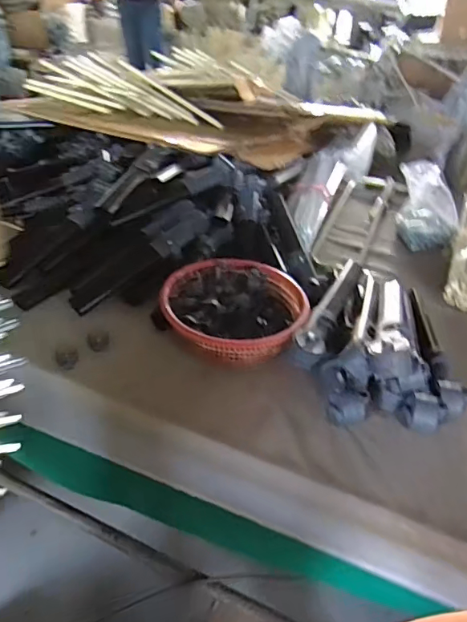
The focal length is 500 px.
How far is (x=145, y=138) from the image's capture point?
1.625 metres

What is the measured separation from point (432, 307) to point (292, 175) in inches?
28.65

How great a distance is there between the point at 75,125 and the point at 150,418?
1.329m

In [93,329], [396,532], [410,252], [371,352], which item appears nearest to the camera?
[396,532]

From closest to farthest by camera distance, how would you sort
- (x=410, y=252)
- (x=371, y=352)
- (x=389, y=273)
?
(x=371, y=352)
(x=389, y=273)
(x=410, y=252)

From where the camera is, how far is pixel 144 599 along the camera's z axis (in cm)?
128.5

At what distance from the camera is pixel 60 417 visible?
99.8 centimetres

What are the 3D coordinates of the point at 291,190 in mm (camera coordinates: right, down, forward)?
(190, -395, 1630)

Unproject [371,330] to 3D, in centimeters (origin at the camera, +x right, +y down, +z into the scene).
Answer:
(27.2, 3.9, 98.7)

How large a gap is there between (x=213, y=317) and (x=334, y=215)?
0.819m

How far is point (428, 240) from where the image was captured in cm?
150.5

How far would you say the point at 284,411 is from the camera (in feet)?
3.039

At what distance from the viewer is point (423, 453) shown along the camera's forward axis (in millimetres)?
900

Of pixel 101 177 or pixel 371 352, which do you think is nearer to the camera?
pixel 371 352

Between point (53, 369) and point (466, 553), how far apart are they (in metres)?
0.758

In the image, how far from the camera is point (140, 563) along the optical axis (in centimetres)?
130.4

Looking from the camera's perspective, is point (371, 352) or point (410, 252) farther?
point (410, 252)

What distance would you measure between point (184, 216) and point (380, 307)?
0.535 meters

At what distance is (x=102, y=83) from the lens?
2123 mm

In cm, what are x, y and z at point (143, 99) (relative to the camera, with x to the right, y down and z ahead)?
(-36.6, -85.7, 202.2)

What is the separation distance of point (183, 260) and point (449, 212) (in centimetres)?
86.0

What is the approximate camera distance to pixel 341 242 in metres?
1.485

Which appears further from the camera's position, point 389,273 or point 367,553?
point 389,273
